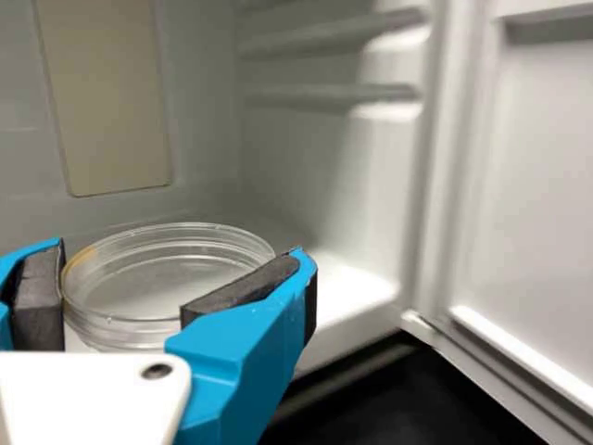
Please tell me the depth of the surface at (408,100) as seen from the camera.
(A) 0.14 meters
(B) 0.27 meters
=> B
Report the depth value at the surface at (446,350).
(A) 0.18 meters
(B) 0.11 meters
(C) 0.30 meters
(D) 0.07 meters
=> C
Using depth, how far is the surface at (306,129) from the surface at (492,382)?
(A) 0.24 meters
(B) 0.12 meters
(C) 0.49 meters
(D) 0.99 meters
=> A
